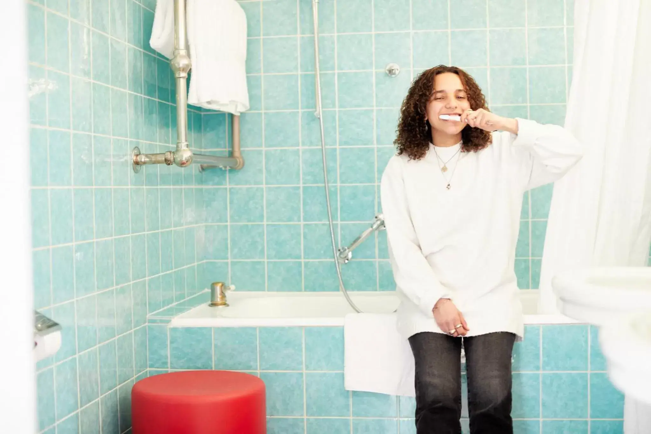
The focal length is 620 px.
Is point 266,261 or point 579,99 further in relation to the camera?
point 266,261

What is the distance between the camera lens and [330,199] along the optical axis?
277cm

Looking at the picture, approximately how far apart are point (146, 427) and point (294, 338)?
1.86 feet

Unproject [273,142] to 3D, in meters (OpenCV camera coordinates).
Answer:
(-0.23, -0.34, 2.79)

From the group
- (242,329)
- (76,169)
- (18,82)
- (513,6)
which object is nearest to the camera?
(18,82)

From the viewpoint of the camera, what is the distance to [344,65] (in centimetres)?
274

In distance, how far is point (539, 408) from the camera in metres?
2.00

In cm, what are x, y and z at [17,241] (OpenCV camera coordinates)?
(-22, 2, 44)

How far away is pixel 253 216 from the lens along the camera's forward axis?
2.82m

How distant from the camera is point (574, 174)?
2000 millimetres

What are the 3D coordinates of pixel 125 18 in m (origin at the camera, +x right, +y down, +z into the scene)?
(-0.67, -0.66, 2.08)

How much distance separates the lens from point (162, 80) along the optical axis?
2381 millimetres

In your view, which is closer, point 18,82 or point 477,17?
point 18,82

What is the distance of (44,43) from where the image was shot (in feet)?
5.30

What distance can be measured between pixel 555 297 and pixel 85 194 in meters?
1.50

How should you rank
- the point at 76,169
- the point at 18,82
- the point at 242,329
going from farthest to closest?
the point at 242,329
the point at 76,169
the point at 18,82

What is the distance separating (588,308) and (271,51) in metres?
2.24

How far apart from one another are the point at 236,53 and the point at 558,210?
4.35 feet

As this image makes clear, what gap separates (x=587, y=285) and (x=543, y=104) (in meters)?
2.05

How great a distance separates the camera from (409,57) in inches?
106

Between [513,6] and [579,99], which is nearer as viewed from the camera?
[579,99]

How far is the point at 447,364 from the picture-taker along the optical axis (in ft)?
5.59

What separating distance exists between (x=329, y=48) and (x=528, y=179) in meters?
1.25
